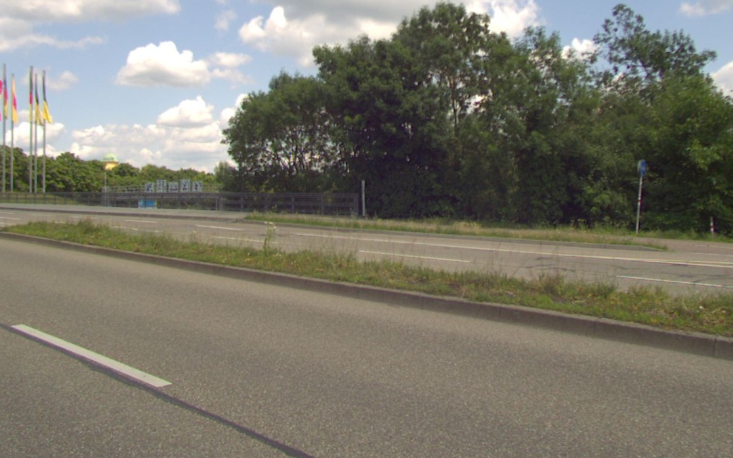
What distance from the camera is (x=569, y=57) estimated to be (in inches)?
1048

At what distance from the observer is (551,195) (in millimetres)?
27036

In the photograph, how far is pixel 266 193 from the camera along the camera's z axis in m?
37.8

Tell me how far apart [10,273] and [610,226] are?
2217 centimetres

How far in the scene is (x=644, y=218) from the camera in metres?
26.3

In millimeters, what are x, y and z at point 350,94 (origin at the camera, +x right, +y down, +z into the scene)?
(-741, -5828, 28685)

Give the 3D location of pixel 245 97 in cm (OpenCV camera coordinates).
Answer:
(-698, -738, 3712)

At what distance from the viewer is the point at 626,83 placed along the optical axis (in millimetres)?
38128

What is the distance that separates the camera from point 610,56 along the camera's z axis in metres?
40.5

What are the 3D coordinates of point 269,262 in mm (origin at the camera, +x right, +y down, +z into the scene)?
(-1454, 475, 9815)

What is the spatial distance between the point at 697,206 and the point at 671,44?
17646 mm

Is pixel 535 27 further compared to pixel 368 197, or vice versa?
pixel 368 197

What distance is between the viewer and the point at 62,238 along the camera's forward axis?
47.8 feet

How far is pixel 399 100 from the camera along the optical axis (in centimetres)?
2779

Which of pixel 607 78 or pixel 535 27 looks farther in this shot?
pixel 607 78

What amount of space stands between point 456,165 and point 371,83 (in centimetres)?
619

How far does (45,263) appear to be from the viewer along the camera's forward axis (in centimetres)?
1148

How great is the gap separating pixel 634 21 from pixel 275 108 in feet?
81.7

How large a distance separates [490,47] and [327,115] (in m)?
10.8

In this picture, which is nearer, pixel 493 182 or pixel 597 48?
pixel 493 182

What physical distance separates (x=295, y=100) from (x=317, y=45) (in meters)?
2.88

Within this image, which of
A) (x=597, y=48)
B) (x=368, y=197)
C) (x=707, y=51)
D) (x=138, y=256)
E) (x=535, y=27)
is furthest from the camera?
(x=597, y=48)

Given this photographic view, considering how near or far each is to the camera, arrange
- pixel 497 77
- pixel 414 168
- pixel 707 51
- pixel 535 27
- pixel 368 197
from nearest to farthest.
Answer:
pixel 535 27, pixel 497 77, pixel 414 168, pixel 368 197, pixel 707 51
